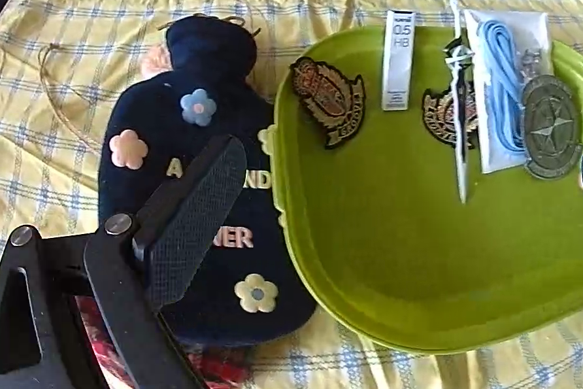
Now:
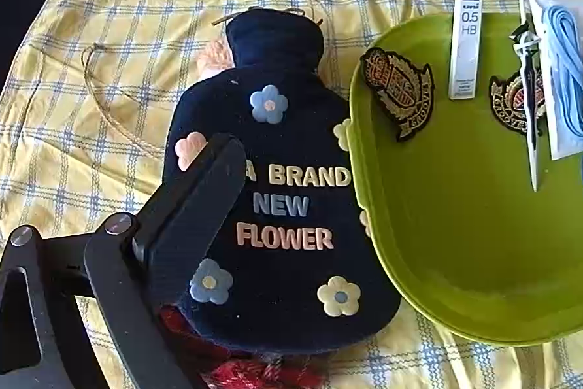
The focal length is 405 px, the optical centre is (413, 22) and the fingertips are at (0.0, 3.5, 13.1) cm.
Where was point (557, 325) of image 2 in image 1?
[487, 334]
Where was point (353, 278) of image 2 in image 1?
[271, 276]
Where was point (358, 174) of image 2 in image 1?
[278, 178]
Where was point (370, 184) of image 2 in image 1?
[289, 188]
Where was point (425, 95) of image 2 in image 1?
[356, 105]
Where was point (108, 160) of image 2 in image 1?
[57, 155]
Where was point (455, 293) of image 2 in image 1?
[376, 299]
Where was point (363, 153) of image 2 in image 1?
[285, 158]
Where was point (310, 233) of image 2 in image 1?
[231, 231]
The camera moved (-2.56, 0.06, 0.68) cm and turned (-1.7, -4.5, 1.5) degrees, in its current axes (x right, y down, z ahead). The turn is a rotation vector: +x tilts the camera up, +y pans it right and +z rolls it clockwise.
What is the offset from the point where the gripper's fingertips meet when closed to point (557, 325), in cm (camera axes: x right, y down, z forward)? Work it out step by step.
Same point in image 1: (487, 334)
Lens distortion: too large to triangulate
Estimated depth ≈ 14.9 cm
Right of the camera ≈ 7.2 cm
Down from the camera ≈ 15.0 cm
Offset = (right, down, depth) − fingertips = (7.2, 15.0, 14.9) − (0.0, 3.5, 13.1) = (7.2, 11.5, 1.8) cm
Between the fingers? no
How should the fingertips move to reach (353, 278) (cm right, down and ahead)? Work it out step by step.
Same point in image 1: (271, 276)
Lens distortion: too large to triangulate
Estimated depth ≈ 16.2 cm
Right of the camera ≈ -2.8 cm
Down from the camera ≈ 12.1 cm
Offset = (right, down, depth) − fingertips = (-2.8, 12.1, 16.2) − (0.0, 3.5, 13.1) = (-2.8, 8.6, 3.1) cm
Between the fingers? no
